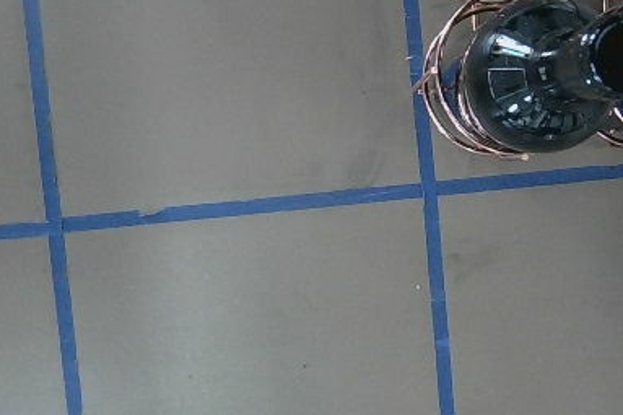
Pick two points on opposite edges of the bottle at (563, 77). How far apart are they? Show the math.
Real size ≈ 6.7 cm
Edges: (503, 8), (602, 121)
Apparent size = √((602 - 503)² + (121 - 8)²) = 150 px
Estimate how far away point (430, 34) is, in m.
0.495
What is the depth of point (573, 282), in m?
0.510
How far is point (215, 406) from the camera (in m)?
0.500
